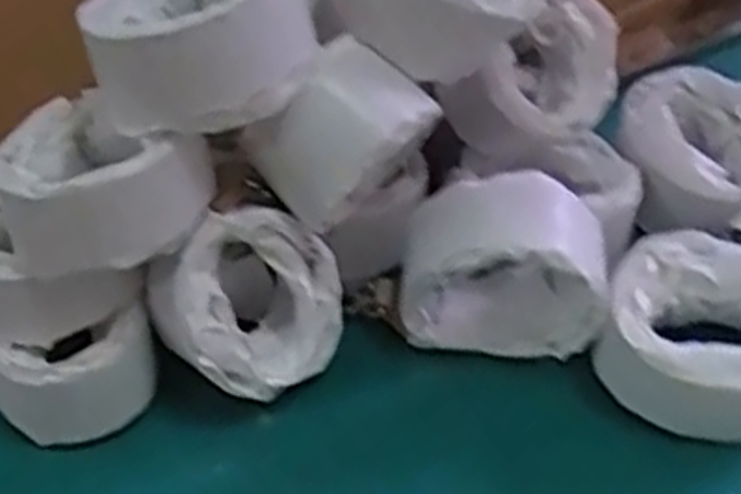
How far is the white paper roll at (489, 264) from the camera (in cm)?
52.5
